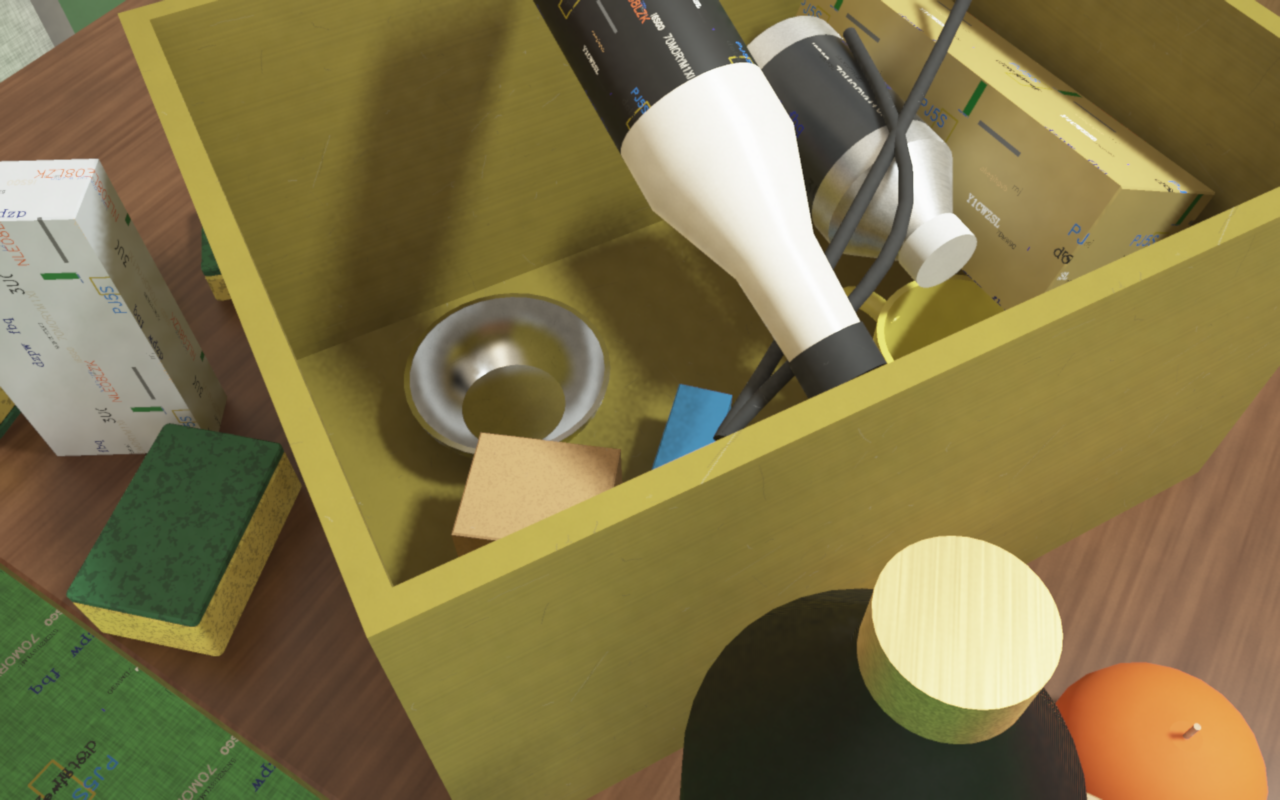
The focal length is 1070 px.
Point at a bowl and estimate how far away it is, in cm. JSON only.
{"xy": [507, 372], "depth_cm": 58.7}
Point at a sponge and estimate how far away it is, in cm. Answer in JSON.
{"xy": [188, 539], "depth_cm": 49.1}
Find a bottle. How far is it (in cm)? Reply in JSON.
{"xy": [853, 145], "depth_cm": 44.9}
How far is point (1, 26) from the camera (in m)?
1.618
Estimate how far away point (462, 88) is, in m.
0.519
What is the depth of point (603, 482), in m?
0.473
